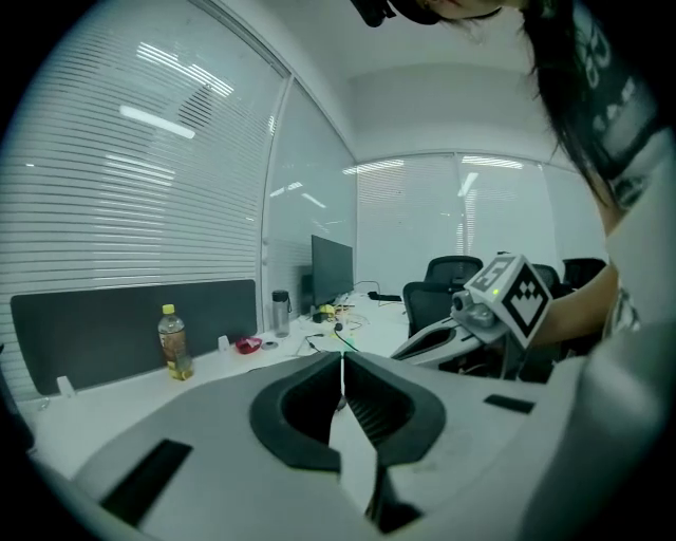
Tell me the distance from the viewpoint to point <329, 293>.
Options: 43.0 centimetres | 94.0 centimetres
94.0 centimetres

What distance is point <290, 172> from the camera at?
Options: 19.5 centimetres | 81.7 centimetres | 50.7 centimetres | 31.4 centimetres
81.7 centimetres

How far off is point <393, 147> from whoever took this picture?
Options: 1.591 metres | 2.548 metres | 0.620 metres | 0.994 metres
1.591 metres

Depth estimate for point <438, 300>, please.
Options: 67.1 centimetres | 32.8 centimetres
67.1 centimetres

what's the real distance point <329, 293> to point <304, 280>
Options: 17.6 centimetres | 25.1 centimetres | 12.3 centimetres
17.6 centimetres

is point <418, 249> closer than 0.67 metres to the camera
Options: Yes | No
No

